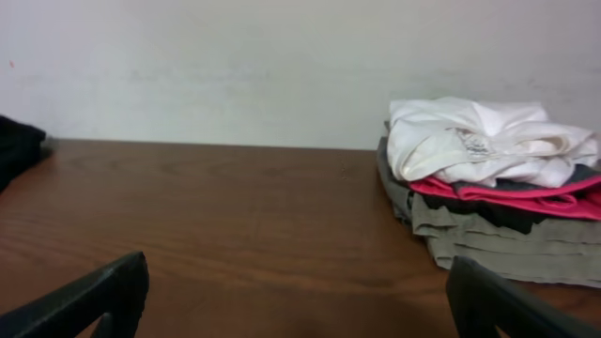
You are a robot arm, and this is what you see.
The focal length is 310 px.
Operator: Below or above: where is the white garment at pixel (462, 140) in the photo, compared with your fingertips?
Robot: The white garment at pixel (462, 140) appears above the fingertips in the photo.
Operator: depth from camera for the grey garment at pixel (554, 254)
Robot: It's about 31.3cm away.
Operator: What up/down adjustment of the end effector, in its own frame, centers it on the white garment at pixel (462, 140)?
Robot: The gripper should go 5.2cm down.
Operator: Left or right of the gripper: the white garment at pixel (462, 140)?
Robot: Right, no doubt.
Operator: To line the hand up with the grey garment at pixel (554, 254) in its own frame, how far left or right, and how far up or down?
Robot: It's 26.6cm to the right and 14.2cm down.
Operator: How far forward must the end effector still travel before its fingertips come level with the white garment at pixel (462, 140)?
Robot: About 27.9cm.
